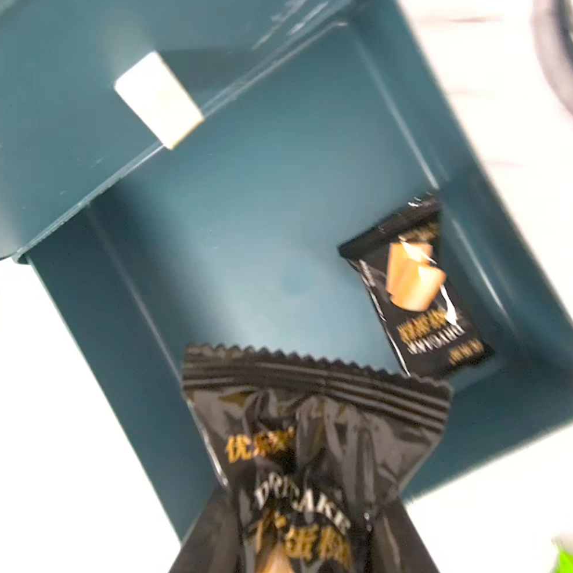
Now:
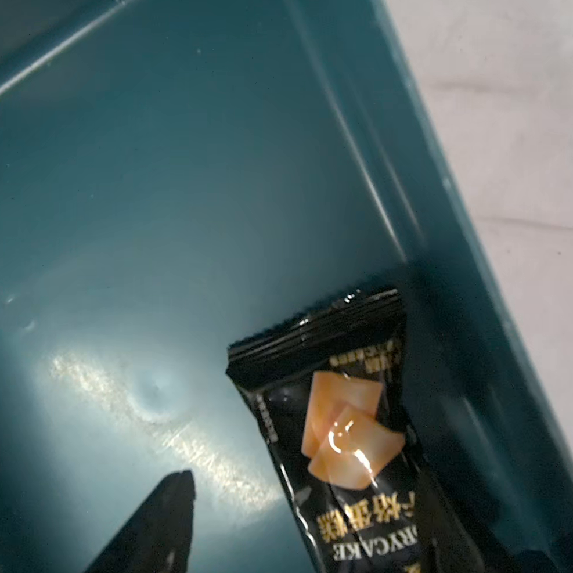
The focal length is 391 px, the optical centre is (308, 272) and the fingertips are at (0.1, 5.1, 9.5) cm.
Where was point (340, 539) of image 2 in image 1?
[412, 340]
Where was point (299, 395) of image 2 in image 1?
[383, 258]
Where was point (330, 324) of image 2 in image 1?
[396, 222]
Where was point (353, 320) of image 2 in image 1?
[409, 216]
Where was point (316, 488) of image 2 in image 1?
[397, 312]
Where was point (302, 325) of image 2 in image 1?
[379, 226]
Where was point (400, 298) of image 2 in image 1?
[436, 202]
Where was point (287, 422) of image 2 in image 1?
[376, 273]
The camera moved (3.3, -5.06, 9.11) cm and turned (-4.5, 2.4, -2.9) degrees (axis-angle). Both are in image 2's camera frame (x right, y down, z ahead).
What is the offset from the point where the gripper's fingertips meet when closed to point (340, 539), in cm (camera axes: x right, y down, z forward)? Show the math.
In image 1: (412, 340)
Lens distortion: small
Corrected for the turn = (412, 340) rotated by (4.5, -2.4, 2.9) degrees = (391, 313)
Shift in y = 313 - 539 = -226 px
Pixels from centre = 313 - 272 = 41 px
Depth = (focal length · move down - pixels from centre · move ahead) / shift = (391 · (-5.06) - 41 · 9.11) / (-226) = (-1978.46 - 373.51) / (-226) = -2351.97 / (-226) = 10.4 cm
Right of the camera ≈ 0.9 cm
Down from the camera ≈ 6.6 cm
From the fingertips = (right, down, depth) - fingertips = (0.9, 6.6, 10.4) - (0.1, 5.1, 9.5) = (0.8, 1.5, 0.9) cm
If I closed now, would that point be between the fingertips? no
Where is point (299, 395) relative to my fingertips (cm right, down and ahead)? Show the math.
In image 1: (383, 258)
Lens distortion: small
Corrected for the turn = (383, 258) rotated by (4.5, -2.4, 2.9) degrees = (368, 231)
Shift in y = 231 - 395 = -164 px
Pixels from centre = 231 - 272 = -41 px
Depth = (focal length · move down - pixels from centre · move ahead) / shift = (391 · (-5.06) - (-41) · 9.11) / (-164) = (-1978.46 - (-373.51)) / (-164) = -1604.95 / (-164) = 9.8 cm
Right of the camera ≈ -0.2 cm
Down from the camera ≈ 2.9 cm
From the fingertips = (right, down, depth) - fingertips = (-0.2, 2.9, 9.8) - (0.1, 5.1, 9.5) = (-0.3, -2.2, 0.3) cm
If I closed now, would that point be between the fingertips? no
